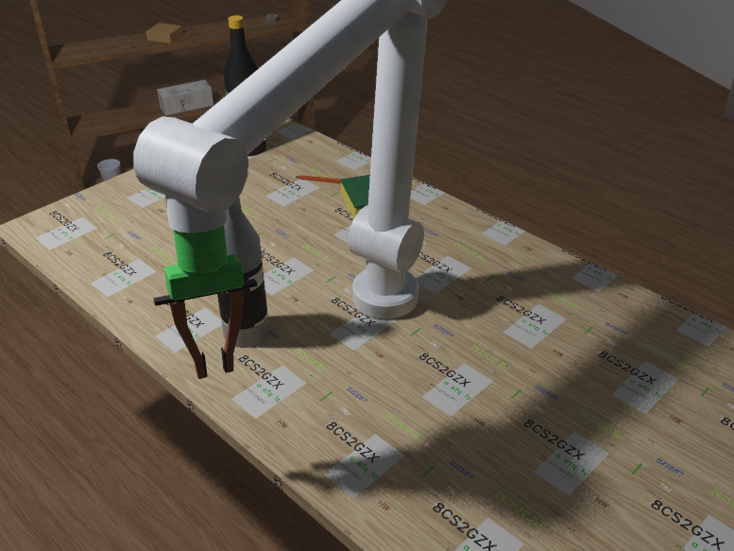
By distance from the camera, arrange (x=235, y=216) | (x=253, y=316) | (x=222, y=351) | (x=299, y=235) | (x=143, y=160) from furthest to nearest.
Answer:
1. (x=299, y=235)
2. (x=253, y=316)
3. (x=235, y=216)
4. (x=222, y=351)
5. (x=143, y=160)

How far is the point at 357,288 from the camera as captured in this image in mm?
1363

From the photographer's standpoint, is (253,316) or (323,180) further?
(323,180)

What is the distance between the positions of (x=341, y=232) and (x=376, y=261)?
10.67 inches

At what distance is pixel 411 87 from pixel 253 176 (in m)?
0.66

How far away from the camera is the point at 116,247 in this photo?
1523mm

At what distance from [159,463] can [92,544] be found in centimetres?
25.6

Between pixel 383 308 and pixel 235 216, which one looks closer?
pixel 235 216

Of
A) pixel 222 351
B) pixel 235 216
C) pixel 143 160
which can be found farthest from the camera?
pixel 235 216

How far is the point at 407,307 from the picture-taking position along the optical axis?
134.9cm

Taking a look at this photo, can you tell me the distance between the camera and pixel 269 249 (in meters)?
1.51

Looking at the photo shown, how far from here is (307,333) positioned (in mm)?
1326

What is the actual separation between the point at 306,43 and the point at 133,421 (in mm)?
1442

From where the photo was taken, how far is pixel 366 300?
1.34 meters

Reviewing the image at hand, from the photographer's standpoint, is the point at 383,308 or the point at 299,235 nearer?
the point at 383,308

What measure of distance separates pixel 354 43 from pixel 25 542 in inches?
57.03

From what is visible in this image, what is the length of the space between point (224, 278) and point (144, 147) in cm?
18.0

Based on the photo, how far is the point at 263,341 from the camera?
4.296ft

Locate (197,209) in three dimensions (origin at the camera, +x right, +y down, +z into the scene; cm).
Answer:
(-18.9, -7.4, 89.5)

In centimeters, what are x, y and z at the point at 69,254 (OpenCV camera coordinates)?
(-56.0, -3.9, 150.4)

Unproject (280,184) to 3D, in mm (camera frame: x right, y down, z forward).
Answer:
(-185, -193, 1701)

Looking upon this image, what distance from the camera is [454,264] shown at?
1.48 m

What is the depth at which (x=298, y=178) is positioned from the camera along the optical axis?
5.628 ft
